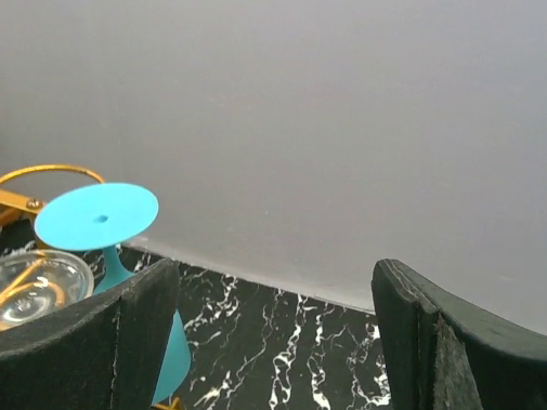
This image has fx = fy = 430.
[INFO] point (455, 388) camera depth: 8 centimeters
[INFO] point (236, 378)–point (346, 386) distance: 15 centimeters
[INFO] point (172, 333) vs point (346, 386) nearer: point (172, 333)
[INFO] point (440, 382) distance to camera: 9 centimeters
[INFO] depth reading for point (236, 378): 56 centimeters
